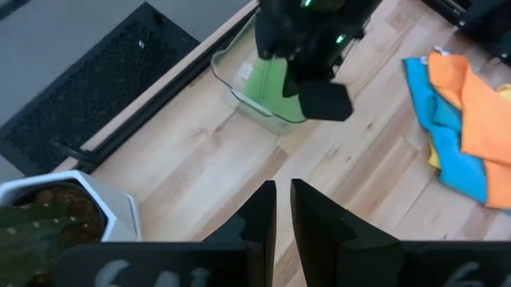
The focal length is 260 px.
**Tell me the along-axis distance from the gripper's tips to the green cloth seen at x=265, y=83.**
~40.3 cm

